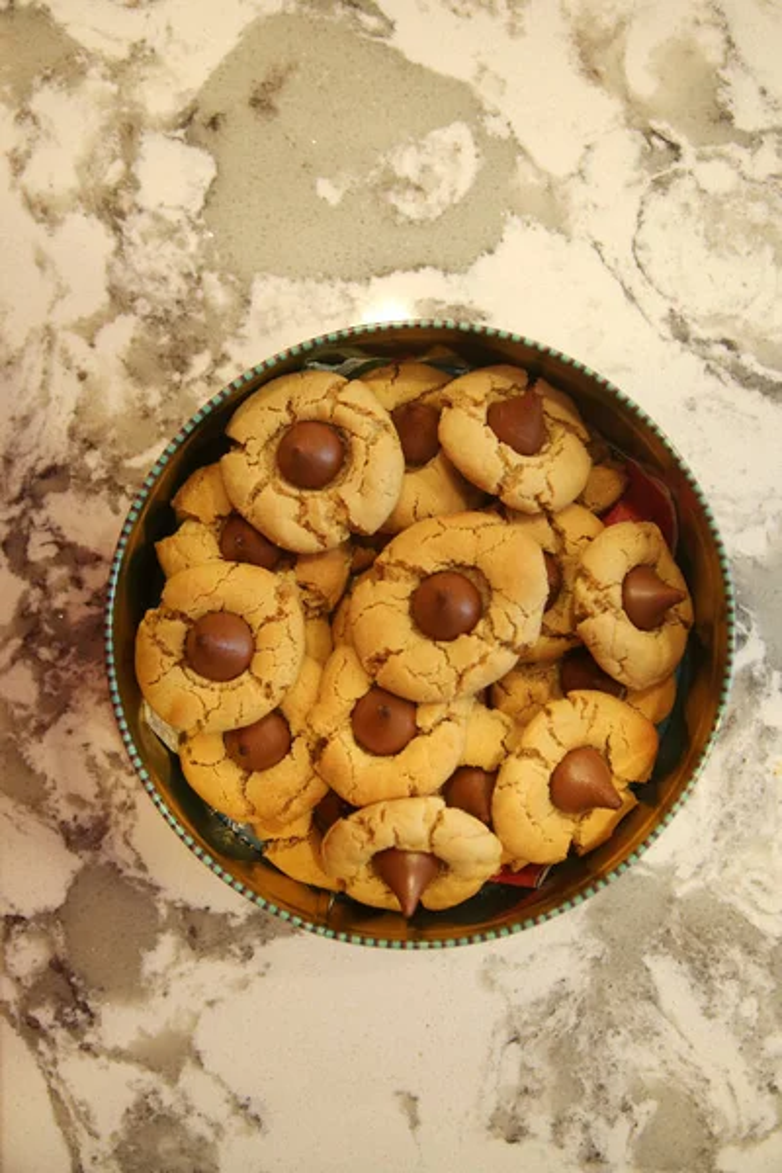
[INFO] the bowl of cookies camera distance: 47.8 cm
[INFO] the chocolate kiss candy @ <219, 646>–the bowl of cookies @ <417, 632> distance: 5.9 cm
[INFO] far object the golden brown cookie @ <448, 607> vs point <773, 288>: Point <773, 288>
